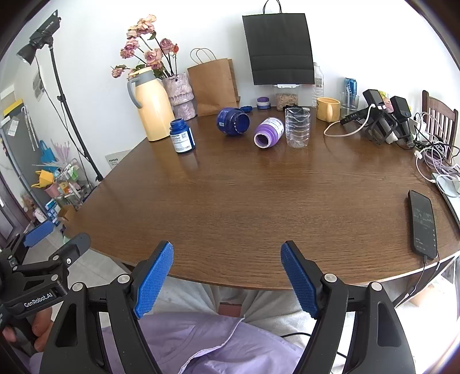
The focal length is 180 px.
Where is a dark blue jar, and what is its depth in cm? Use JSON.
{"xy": [232, 120], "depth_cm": 47.8}
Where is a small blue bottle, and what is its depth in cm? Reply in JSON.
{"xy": [181, 135], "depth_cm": 46.8}
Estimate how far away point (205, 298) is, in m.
0.370
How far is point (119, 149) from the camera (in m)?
1.143
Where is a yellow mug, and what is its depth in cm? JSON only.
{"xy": [328, 108], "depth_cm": 48.1}
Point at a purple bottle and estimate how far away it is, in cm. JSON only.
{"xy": [270, 130], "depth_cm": 40.2}
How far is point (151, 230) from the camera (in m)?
0.300
